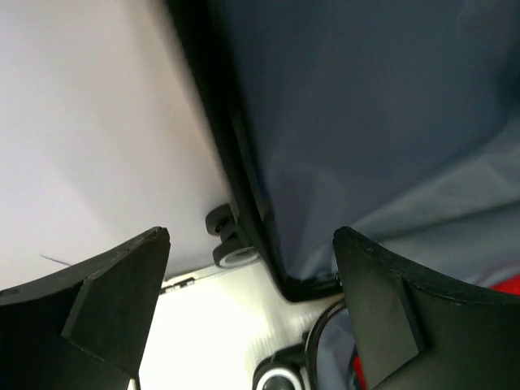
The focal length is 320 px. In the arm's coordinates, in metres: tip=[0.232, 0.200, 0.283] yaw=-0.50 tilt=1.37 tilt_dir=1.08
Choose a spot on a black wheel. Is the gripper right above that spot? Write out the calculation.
Black wheel: pixel (221, 215)
Going straight down, the gripper lands at: (267, 315)
Offset right in the image ≈ -0.043 m
Offset up in the image ≈ 0.083 m
Image right, in the arm's axes = (cos(yaw), sin(yaw)) = (cos(-0.50), sin(-0.50)) = (0.878, -0.479)
Image up, in the arm's axes = (-sin(yaw), cos(yaw)) = (0.479, 0.878)
Move = offset right · image right + offset up · image up = -0.043 · (0.878, -0.479) + 0.083 · (0.479, 0.878) = (0.002, 0.093) m
New position = tip + move = (0.232, 0.200) + (0.002, 0.093) = (0.234, 0.293) m
Distance to move = √(0.002² + 0.093²) = 0.093 m
Lined up (within 0.02 m)? 0.093 ≥ 0.02, so no
